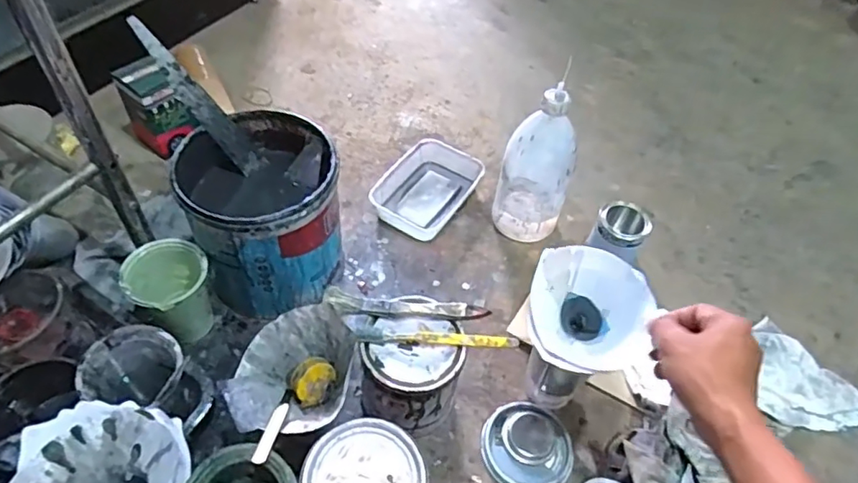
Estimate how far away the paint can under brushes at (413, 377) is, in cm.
62.2
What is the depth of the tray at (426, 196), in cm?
87.4
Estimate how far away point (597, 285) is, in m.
0.52
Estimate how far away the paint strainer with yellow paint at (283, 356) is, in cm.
56.0
